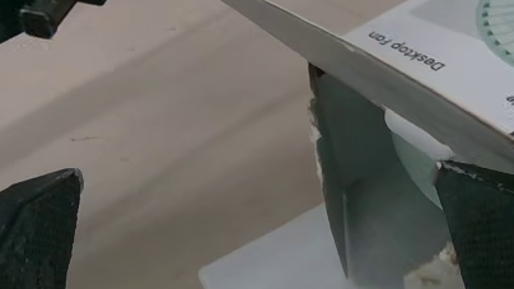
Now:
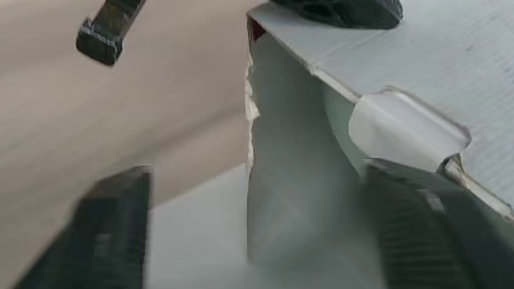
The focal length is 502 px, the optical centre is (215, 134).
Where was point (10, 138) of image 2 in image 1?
[137, 193]
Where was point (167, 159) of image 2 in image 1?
[268, 198]
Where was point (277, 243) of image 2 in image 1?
[373, 263]
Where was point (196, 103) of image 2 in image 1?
[292, 146]
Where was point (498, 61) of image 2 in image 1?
out of view
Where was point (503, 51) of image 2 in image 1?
out of view
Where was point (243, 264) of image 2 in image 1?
[340, 284]
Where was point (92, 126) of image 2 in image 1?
[203, 176]
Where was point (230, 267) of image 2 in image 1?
[328, 288]
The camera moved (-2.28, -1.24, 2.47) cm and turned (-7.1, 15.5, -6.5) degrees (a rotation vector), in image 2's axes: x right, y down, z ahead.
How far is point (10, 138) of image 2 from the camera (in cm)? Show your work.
In image 1: (137, 193)
Lens distortion: small
With the camera's turn undone = (137, 193) rotated by (7.1, -15.5, 6.5) degrees = (-14, 115)
Shift in x = -14 − 10 = -24 px
Pixels from centre = -14 − 215 = -229 px
Depth = (focal length × move right − pixels from centre × move ahead) ÷ shift = (502 × (-2.28) − (-229) × 2.47) ÷ (-24) = (-1144.56 − (-565.63)) ÷ (-24) = -578.93 ÷ (-24) = 24.1 cm
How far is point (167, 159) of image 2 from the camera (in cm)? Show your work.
In image 1: (268, 198)
Lens distortion: small
With the camera's turn undone = (268, 198) rotated by (7.1, -15.5, 6.5) degrees = (127, 133)
Shift in x = 127 − 167 = -40 px
Pixels from centre = 127 − 215 = -88 px
Depth = (focal length × move right − pixels from centre × move ahead) ÷ shift = (502 × (-2.28) − (-88) × 2.47) ÷ (-40) = (-1144.56 − (-217.36)) ÷ (-40) = -927.2 ÷ (-40) = 23.2 cm
